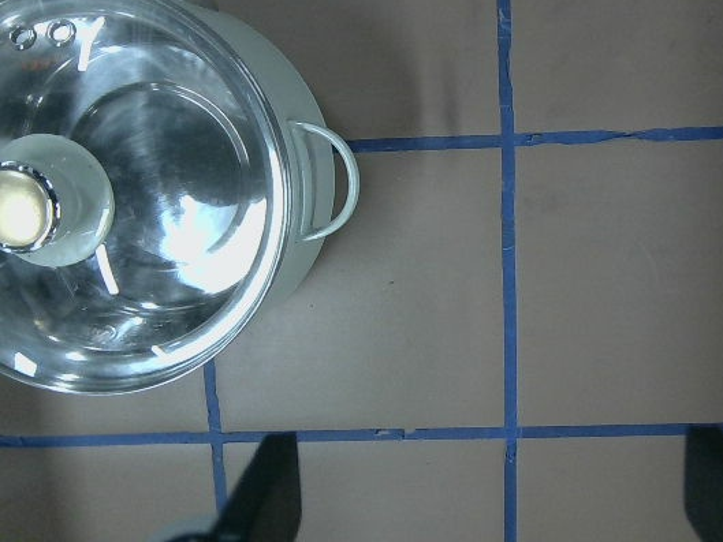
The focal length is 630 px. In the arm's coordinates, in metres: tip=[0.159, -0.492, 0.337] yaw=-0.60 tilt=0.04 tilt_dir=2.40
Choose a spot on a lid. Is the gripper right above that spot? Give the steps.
Lid: at (111, 70)
Spot straight below the gripper: (473, 250)
Error right in the image ≈ -0.235 m
Error up in the image ≈ 0.134 m
Image right, in the arm's axes = (cos(yaw), sin(yaw)) = (cos(-0.60), sin(-0.60)) = (0.825, -0.565)
Image up, in the arm's axes = (-sin(yaw), cos(yaw)) = (0.565, 0.825)
Move = error right × image right + error up × image up = -0.235 × (0.825, -0.565) + 0.134 × (0.565, 0.825) = (-0.118, 0.243) m
Target = tip + move = (0.159, -0.492) + (-0.118, 0.243) = (0.041, -0.249) m
Length of the move = √((-0.118)² + 0.243²) = 0.270 m
Lined up (within 0.02 m)? 0.270 ≥ 0.02, so no
